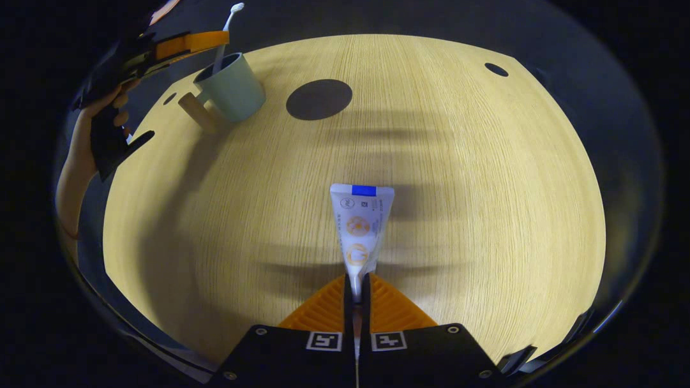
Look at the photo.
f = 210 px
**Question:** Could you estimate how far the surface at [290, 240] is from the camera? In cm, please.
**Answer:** 19.4

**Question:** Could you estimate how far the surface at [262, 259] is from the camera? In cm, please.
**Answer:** 18.9

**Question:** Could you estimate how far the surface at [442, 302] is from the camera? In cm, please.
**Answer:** 15.0

